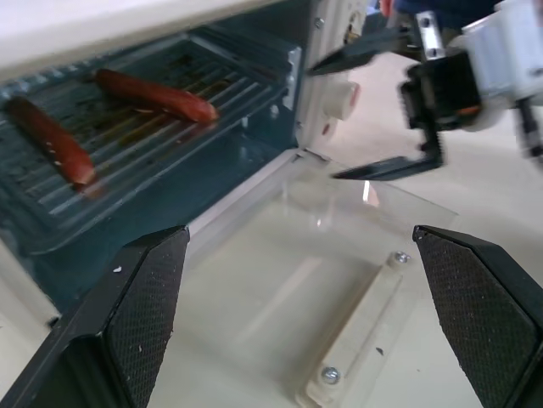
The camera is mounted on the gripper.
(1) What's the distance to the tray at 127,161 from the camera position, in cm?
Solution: approximately 23.2 centimetres
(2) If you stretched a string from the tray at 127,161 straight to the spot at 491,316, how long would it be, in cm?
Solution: approximately 22.6 centimetres
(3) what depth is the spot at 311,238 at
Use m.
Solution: approximately 0.292 metres
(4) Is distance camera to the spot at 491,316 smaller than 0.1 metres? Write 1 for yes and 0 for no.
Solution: 1
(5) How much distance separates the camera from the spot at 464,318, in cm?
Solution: approximately 7.8 centimetres
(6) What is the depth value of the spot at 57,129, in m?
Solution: approximately 0.235 metres
